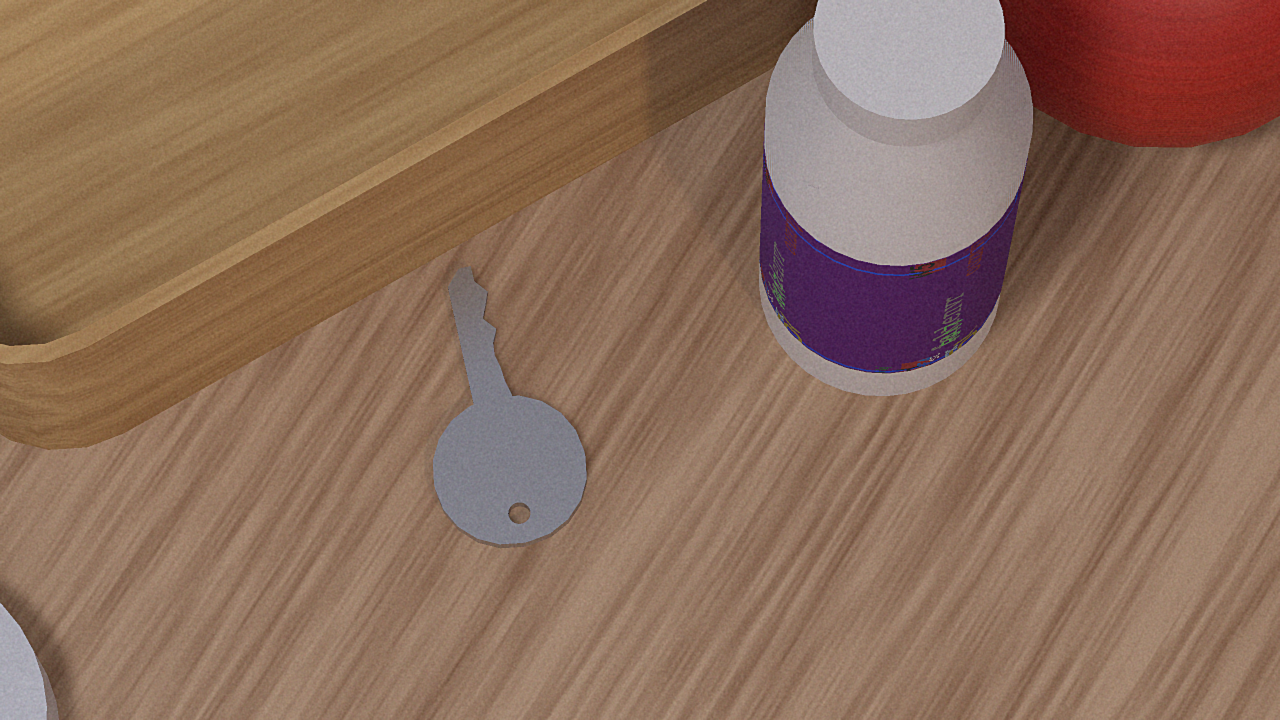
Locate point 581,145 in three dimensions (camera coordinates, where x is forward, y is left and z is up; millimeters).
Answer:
(891, 11, 39)

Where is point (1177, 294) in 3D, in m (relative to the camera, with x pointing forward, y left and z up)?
(0.899, -0.098, 0.012)

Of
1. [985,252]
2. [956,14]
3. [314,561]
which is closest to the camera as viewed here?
[956,14]

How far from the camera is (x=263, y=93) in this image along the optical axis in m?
0.909

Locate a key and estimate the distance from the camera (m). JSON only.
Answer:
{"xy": [503, 445], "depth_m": 0.889}

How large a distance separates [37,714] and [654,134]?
0.157m

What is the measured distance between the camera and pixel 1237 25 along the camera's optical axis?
84.6 centimetres

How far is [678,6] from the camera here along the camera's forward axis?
2.813ft

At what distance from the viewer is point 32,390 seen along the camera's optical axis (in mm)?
857

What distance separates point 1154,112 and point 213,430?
179mm

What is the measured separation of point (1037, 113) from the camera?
2.983 ft

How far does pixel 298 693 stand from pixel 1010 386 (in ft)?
0.459

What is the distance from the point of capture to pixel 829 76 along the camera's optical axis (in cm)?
77.2

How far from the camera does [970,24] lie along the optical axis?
30.48 inches

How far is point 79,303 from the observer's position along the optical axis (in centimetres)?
89.8

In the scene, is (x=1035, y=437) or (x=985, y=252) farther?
(x=1035, y=437)

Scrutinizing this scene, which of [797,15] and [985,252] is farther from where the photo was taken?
[797,15]

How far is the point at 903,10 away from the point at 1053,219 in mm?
136
